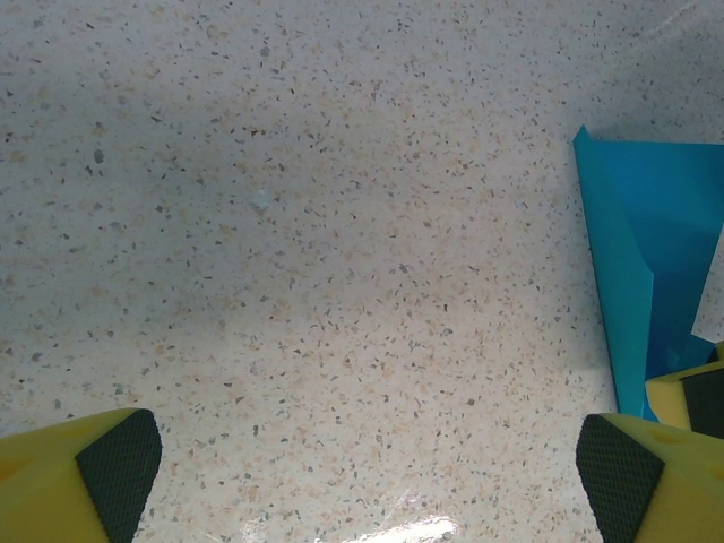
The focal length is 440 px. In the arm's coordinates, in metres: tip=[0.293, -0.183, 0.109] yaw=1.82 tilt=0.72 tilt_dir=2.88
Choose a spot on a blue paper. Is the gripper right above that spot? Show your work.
Blue paper: pixel (652, 195)
Where the gripper would land: (275, 384)
Gap right in the image ≈ 0.235 m
Gap up in the image ≈ 0.109 m
Image right, in the arm's axes = (cos(yaw), sin(yaw)) = (cos(1.82), sin(1.82)) = (-0.247, 0.969)
Image up, in the arm's axes = (-sin(yaw), cos(yaw)) = (-0.969, -0.247)
Move = gap right × image right + gap up × image up = 0.235 × (-0.247, 0.969) + 0.109 × (-0.969, -0.247) = (-0.164, 0.201) m
Goal = tip + move = (0.293, -0.183) + (-0.164, 0.201) = (0.129, 0.018) m
Length of the move = √((-0.164)² + 0.201²) = 0.259 m
Lined up (within 0.02 m)? 0.259 ≥ 0.02, so no
